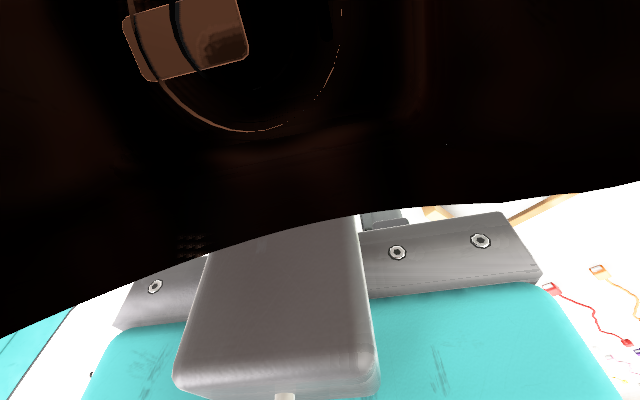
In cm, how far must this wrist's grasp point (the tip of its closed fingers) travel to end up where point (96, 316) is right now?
339.4

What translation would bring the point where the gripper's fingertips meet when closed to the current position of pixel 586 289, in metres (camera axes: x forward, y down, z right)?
(0.309, 0.190, 0.471)

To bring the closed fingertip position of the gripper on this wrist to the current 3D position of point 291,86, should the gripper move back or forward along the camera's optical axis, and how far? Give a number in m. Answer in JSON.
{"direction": "back", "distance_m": 0.100}

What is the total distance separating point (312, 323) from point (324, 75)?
47mm

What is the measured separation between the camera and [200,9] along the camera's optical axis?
1.99 inches

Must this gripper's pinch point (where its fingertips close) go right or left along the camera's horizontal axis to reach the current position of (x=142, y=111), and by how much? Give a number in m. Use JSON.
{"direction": "left", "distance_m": 0.038}

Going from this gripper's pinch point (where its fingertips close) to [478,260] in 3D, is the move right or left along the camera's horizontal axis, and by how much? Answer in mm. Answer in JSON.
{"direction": "right", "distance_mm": 40}

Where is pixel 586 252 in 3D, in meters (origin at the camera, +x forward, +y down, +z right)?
(0.380, 0.076, 0.383)

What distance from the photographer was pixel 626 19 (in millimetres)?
15

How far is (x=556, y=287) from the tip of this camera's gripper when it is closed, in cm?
51.2

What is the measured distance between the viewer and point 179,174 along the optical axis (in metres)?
0.056

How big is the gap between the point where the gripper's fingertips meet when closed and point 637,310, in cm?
79.6

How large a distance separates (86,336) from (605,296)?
13.538 feet

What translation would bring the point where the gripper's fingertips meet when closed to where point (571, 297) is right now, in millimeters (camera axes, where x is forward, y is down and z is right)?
(331, 212, 465)

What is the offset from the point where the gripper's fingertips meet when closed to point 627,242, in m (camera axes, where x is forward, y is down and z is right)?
(0.209, 0.091, 0.426)

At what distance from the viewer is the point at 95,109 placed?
0.055m

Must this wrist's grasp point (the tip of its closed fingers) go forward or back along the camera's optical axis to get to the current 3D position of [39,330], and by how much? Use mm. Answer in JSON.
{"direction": "forward", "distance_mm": 191}

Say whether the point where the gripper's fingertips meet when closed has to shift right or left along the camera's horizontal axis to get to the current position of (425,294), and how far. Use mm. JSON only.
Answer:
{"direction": "right", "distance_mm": 27}

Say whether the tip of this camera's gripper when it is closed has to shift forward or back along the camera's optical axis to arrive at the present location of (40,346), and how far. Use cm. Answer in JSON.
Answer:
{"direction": "forward", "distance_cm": 19.3}

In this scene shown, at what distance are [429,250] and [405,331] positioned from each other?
0.86 inches
